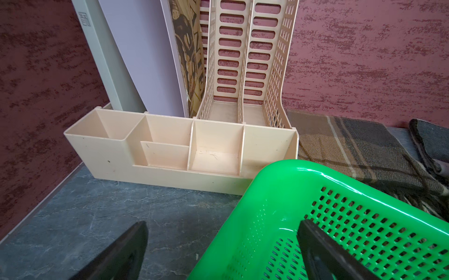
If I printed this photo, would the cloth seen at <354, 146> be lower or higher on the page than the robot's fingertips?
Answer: higher
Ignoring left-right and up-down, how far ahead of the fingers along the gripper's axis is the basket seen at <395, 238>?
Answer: 3.3 centimeters
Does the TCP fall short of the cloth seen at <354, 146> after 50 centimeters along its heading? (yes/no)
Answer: no
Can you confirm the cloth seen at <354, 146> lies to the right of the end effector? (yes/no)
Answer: yes
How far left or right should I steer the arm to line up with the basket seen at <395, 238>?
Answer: 16.8 centimeters to the right
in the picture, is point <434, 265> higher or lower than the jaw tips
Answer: lower
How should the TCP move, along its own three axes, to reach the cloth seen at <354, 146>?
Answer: 28.6 centimeters to the right / 8.0 centimeters down / 23.4 centimeters forward
